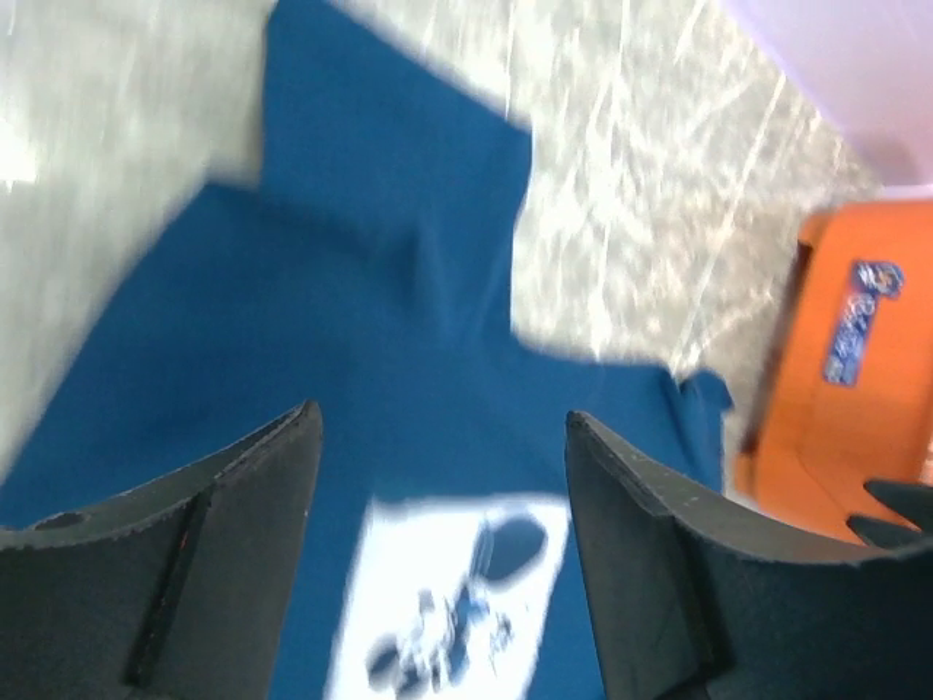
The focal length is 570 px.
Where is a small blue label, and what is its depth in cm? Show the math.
Pixel: (872, 283)
Edge pixels: (847, 385), (881, 263)
Span in the image = sqrt((881 - 847)^2 + (385 - 263)^2) = 127 px
Real span: about 11.9 cm
Depth = focal length * real span / span in the image = 570 * 11.9 / 127 = 53.4 cm
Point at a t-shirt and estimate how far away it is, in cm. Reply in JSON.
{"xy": [344, 283], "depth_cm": 28.3}
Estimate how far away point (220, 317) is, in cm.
25.0
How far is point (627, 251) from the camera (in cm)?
42.6
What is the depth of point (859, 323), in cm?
53.4
